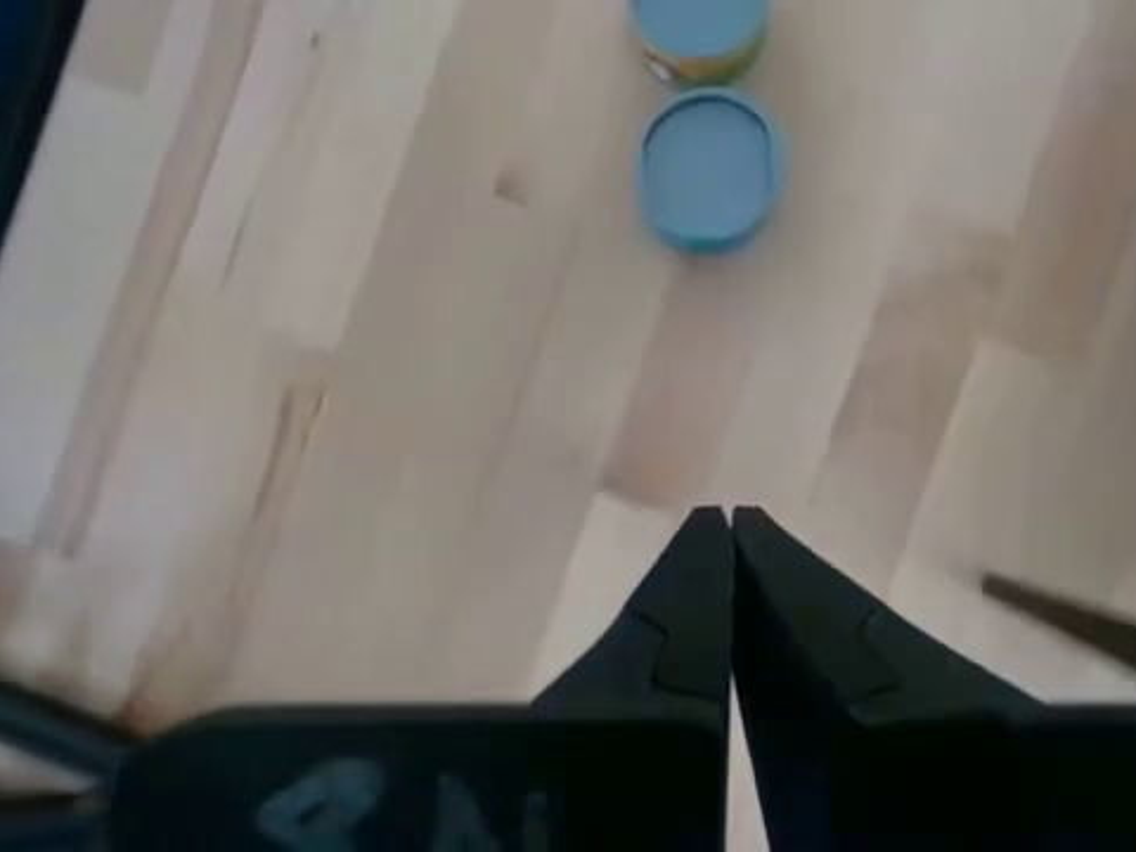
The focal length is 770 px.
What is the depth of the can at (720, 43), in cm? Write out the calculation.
Physical span ≈ 5.4 cm
Opposite edges: (642, 43), (763, 43)
Apparent span = 763 − 642 = 121 px
Distance from the camera = focal length × physical span ÷ apparent span = 770 × 5.4 ÷ 121 = 34.4 cm
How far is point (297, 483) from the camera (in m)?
0.372
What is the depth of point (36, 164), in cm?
38.6
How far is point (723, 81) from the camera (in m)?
0.355
